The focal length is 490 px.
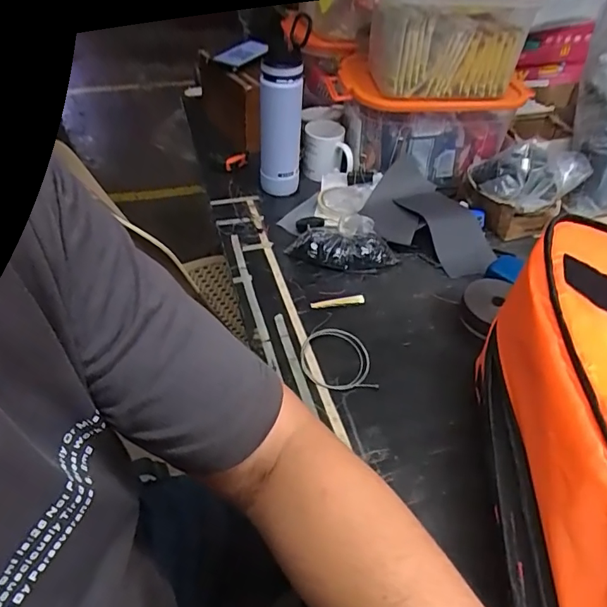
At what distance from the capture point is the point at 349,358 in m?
0.669

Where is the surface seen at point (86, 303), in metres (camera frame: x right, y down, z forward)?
(-0.109, 0.000, 0.247)

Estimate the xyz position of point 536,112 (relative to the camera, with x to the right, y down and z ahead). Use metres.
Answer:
(0.490, -0.402, 1.028)

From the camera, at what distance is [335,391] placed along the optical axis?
63.5 centimetres

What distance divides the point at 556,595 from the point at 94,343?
0.347m

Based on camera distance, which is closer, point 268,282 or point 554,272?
point 554,272

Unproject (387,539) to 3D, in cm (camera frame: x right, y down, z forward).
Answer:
(4.6, 12.8, 26.6)

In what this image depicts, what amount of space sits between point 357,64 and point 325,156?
0.792 ft

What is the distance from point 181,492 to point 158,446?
351 mm

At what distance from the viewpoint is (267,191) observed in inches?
39.33

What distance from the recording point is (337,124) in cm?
100.8

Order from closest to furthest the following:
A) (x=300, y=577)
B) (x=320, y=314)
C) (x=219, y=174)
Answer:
1. (x=300, y=577)
2. (x=320, y=314)
3. (x=219, y=174)

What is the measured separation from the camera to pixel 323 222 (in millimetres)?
873

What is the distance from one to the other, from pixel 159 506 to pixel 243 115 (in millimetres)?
797

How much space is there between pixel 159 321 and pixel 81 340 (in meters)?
0.043

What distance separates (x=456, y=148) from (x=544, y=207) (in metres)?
0.203

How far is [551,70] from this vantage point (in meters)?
1.160

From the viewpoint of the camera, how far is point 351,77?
96.6 centimetres

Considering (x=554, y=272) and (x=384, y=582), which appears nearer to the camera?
(x=384, y=582)

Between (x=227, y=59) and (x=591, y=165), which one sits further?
(x=227, y=59)

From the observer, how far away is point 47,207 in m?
0.234

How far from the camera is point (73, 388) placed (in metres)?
0.253

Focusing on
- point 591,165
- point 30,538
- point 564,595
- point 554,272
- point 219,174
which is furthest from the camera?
point 219,174
